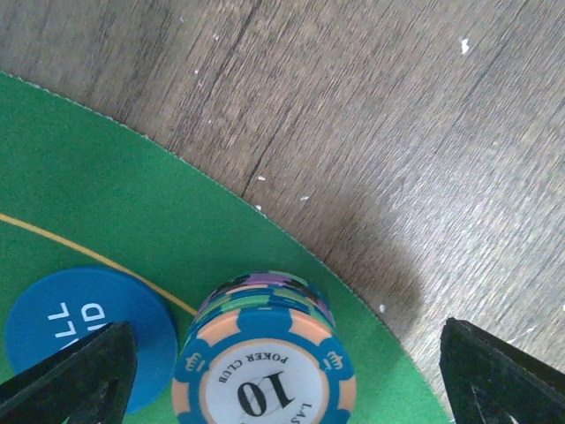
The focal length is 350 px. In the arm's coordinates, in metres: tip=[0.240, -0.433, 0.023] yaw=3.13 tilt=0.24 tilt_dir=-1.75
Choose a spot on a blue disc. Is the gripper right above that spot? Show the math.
Blue disc: pixel (71, 302)
Where the gripper would land: (288, 341)
Gap right in the picture ≈ -0.060 m
Gap up in the picture ≈ 0.011 m
Picture right, in the arm's axes = (cos(yaw), sin(yaw)) = (cos(3.13), sin(3.13)) = (-1.000, 0.012)
Picture up, in the arm's axes = (-sin(yaw), cos(yaw)) = (-0.012, -1.000)
Move = gap right * picture right + gap up * picture up = -0.060 * (-1.000, 0.012) + 0.011 * (-0.012, -1.000) = (0.060, -0.012) m
Target = tip + move = (0.240, -0.433) + (0.060, -0.012) = (0.300, -0.445) m
Length of the move = sqrt(0.060^2 + (-0.012)^2) = 0.061 m
Lined up (within 0.02 m)? 0.061 >= 0.02, so no
